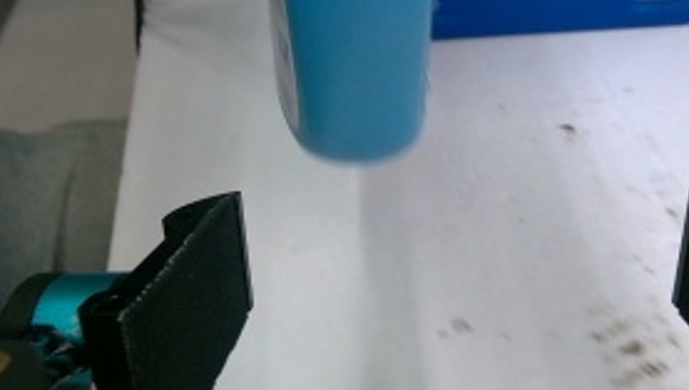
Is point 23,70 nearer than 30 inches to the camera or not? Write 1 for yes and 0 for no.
0
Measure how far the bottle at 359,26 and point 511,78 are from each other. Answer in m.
around 0.228 meters
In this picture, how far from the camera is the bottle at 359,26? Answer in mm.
around 140 millimeters
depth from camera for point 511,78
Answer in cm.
around 34.0 centimeters
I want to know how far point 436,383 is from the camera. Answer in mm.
around 236 millimeters
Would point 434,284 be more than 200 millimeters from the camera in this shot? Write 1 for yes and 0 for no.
1
